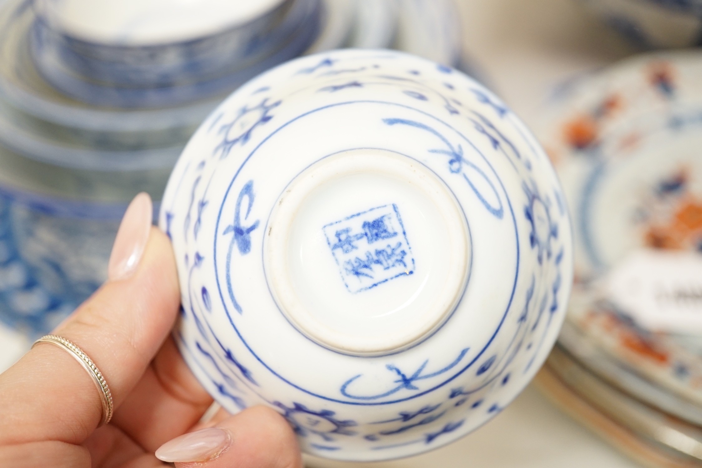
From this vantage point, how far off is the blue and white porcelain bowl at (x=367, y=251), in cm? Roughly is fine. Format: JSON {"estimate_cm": 20}
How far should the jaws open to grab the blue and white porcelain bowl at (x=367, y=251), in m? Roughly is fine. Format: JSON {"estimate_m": 0.10}
